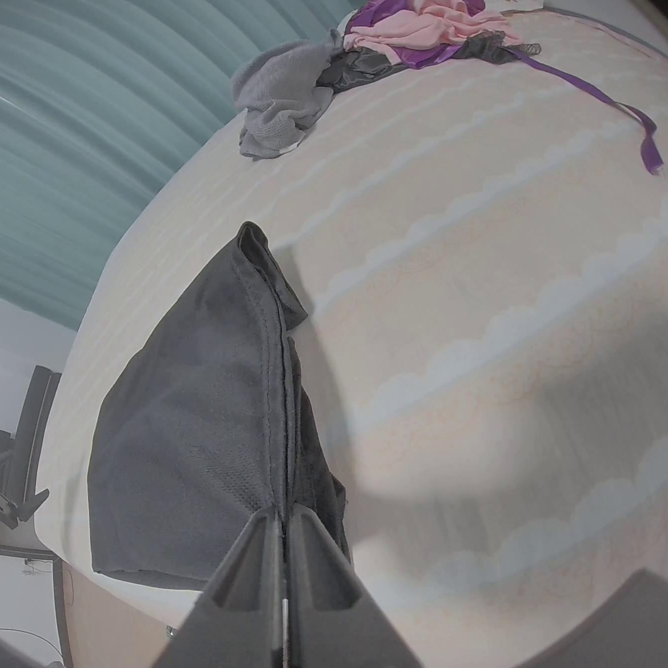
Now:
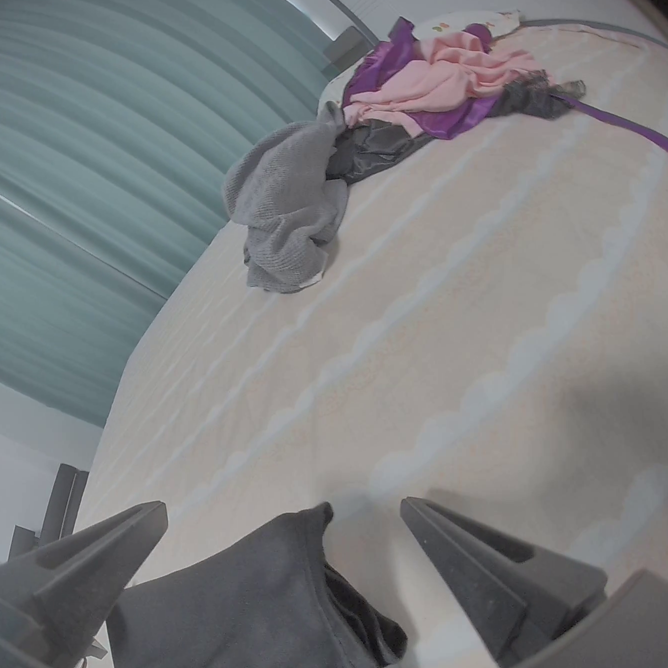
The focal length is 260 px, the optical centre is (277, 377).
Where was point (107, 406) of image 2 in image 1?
[86, 309]
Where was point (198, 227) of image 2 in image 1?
[197, 131]
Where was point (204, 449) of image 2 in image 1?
[190, 262]
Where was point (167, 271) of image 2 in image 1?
[158, 171]
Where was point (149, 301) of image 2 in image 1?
[139, 197]
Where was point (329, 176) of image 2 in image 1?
[320, 83]
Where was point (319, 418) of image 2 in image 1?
[276, 210]
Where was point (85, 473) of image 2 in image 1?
[58, 374]
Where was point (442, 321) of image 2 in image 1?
[360, 153]
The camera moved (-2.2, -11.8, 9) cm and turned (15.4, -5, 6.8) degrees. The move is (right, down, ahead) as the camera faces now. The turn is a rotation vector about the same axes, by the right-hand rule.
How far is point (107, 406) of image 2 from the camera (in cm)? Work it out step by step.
Match in image 1: (86, 309)
Lens distortion: too large to triangulate
Depth by eye ≈ 212.4 cm
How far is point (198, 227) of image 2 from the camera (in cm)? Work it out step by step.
Match in image 1: (197, 131)
Lens distortion: too large to triangulate
Depth by eye ≈ 128.5 cm
